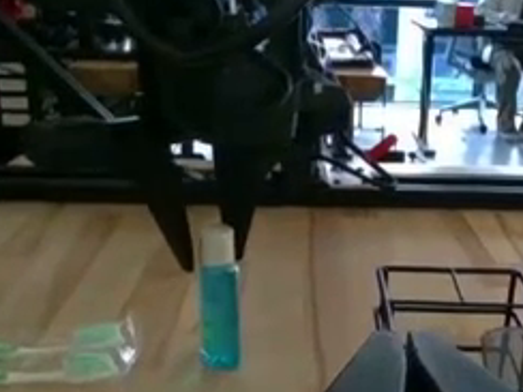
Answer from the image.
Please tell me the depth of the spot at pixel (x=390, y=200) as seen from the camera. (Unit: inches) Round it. roughly 29 in
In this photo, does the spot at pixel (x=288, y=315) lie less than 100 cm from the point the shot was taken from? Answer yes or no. yes
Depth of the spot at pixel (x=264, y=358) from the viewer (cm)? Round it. roughly 45 cm
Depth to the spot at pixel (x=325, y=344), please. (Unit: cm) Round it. roughly 47 cm
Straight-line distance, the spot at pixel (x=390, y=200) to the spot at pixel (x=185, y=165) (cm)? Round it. roughly 23 cm
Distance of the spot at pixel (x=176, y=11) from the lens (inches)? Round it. roughly 13 in
